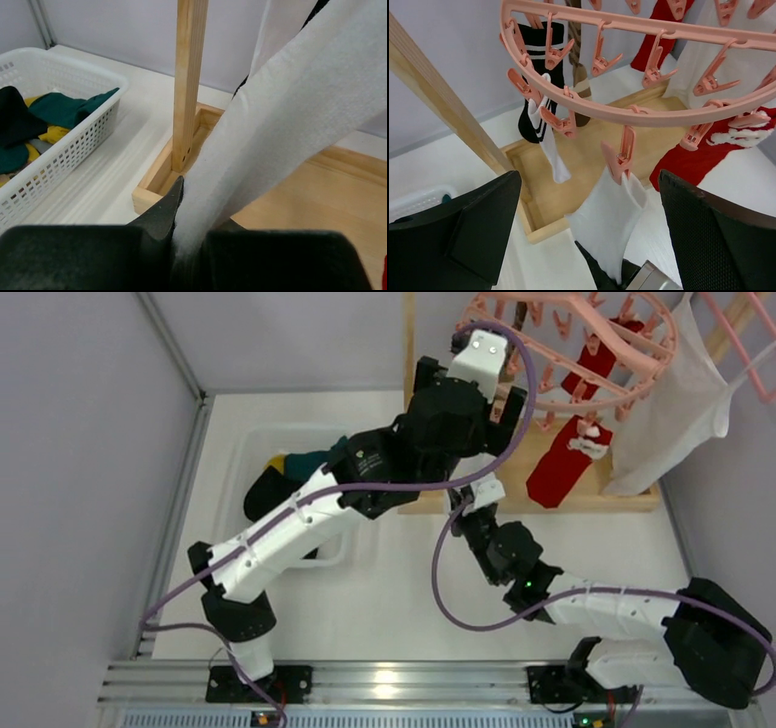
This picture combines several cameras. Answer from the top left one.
camera to the point at <89, 67> longer than camera to the point at <143, 66>? Return a boolean. False
Which is farther away in this picture, the point at <168, 80> or the white basket at <68, 153>? The point at <168, 80>
What distance separates the wooden stand at <189, 78> from the camera? 29.1 cm
